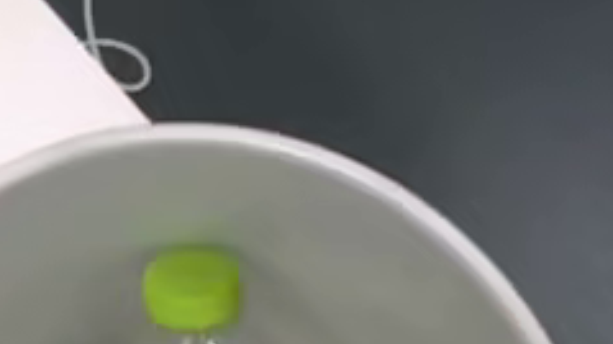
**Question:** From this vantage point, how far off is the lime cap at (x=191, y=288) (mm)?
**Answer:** 314 mm.

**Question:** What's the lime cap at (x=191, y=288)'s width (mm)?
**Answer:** 31 mm.

